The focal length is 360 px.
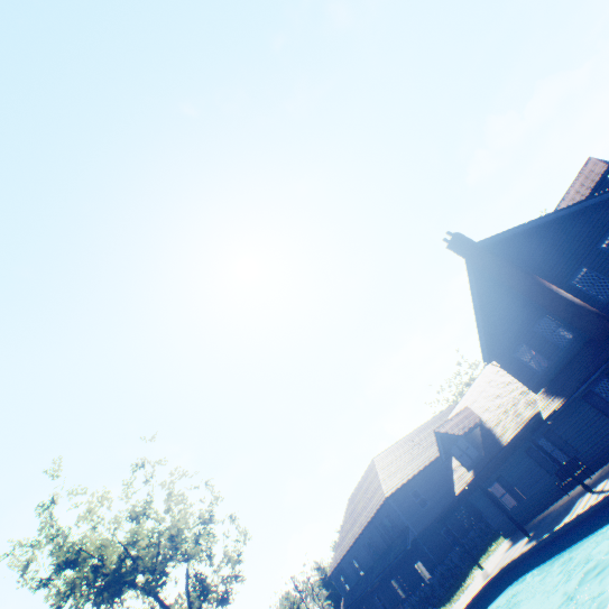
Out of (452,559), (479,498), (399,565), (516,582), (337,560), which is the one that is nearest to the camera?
(516,582)

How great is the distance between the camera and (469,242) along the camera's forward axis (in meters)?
20.3

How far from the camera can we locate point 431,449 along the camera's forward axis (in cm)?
3828

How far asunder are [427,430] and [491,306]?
89.7ft

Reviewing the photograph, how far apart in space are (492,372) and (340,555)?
96.5ft

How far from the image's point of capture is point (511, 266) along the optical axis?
18.9 m

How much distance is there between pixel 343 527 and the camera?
4411cm

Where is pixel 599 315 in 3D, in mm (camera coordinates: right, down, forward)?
(13382, 469, 16583)

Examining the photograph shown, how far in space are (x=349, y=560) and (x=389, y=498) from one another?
43.7 ft

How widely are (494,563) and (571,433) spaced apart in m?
8.49

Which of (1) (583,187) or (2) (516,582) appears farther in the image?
(1) (583,187)

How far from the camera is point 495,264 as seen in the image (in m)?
19.4

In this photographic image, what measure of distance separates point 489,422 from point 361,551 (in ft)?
74.4

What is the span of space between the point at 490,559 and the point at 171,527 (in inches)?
938

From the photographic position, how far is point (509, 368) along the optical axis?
20843 millimetres

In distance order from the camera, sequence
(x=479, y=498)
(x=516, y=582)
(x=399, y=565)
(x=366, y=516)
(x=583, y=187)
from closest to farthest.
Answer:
(x=516, y=582) < (x=583, y=187) < (x=479, y=498) < (x=399, y=565) < (x=366, y=516)

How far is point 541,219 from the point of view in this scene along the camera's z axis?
57.1 feet

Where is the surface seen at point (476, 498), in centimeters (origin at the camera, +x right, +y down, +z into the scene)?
(1153, 1298, 2487)

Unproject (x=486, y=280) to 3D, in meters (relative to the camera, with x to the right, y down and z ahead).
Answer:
(10.37, -1.39, 20.66)

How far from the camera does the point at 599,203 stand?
15.9m

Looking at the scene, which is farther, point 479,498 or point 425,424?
point 425,424

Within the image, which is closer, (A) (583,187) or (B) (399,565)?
(A) (583,187)

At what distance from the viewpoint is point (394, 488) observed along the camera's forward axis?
3300cm
